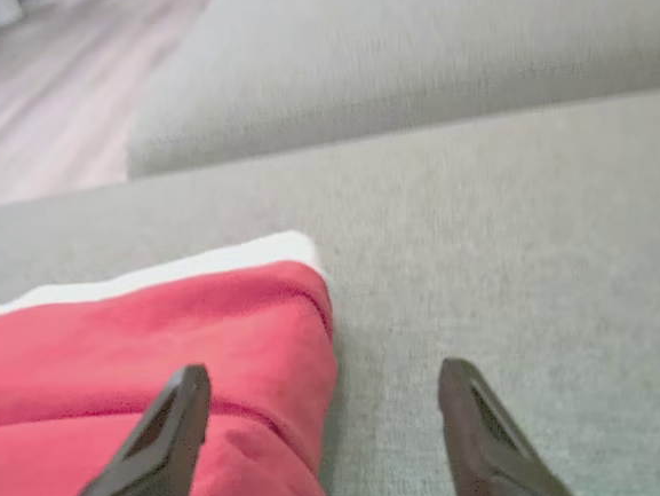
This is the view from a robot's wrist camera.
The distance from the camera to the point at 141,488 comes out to 7.5 cm.
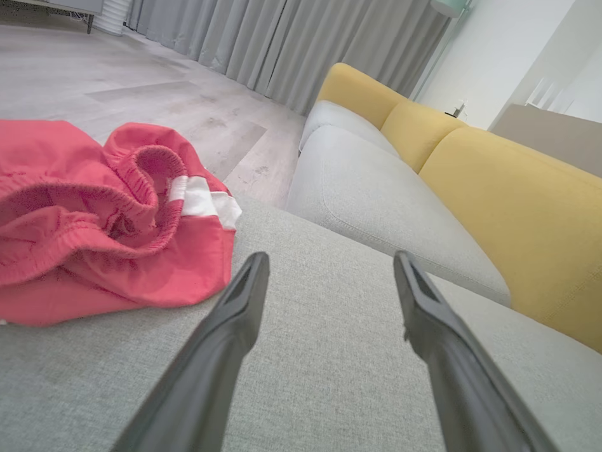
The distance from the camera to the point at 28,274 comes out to 16.7 cm.
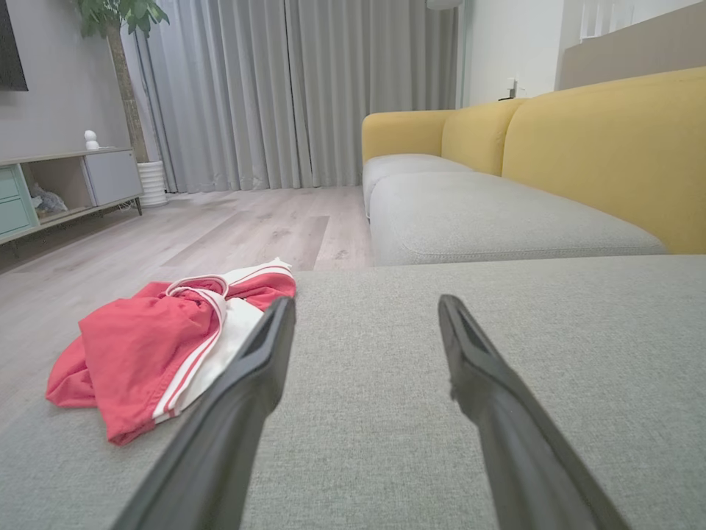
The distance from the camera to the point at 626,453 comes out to 19.9 cm.
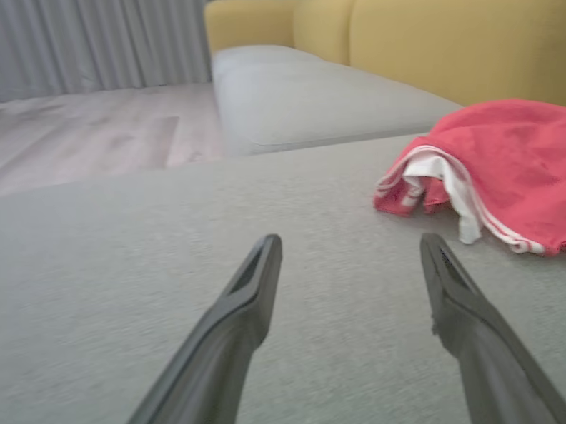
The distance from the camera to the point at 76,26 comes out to 331.4 cm.
